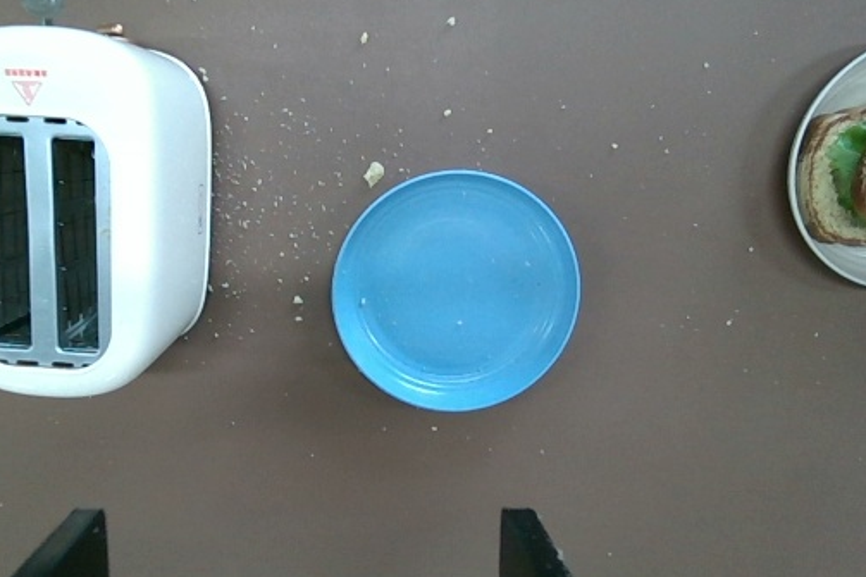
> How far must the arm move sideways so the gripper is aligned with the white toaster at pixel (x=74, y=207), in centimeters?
Maybe 15.9 centimeters to the left.
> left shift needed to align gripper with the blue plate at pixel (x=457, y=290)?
No.
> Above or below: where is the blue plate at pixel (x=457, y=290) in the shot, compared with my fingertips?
In the shot, the blue plate at pixel (x=457, y=290) is above the fingertips.
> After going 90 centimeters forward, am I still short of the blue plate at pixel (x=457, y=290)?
No.
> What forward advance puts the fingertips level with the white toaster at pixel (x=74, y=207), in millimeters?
Close to 255 millimeters.
